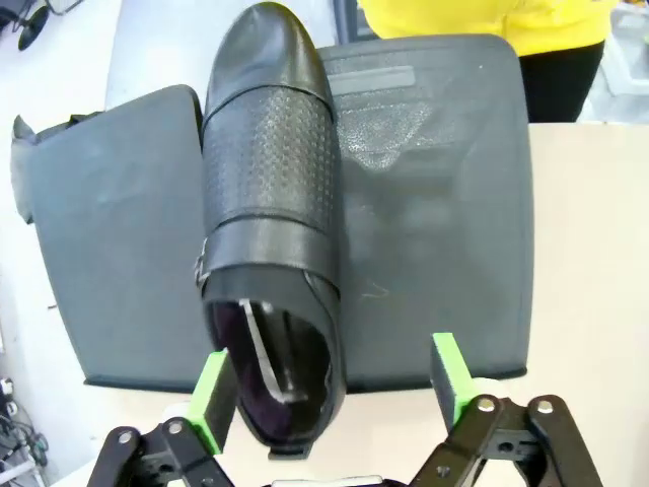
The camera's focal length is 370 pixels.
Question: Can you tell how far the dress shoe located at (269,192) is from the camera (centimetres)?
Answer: 17.5cm.

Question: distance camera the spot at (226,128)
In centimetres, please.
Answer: 19.3cm.

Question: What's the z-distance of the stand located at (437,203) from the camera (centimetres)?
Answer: 23.2cm.

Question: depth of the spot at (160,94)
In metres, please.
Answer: 0.237m.

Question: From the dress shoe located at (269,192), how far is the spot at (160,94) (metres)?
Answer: 0.143m.

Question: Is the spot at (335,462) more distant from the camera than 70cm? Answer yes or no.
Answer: No.

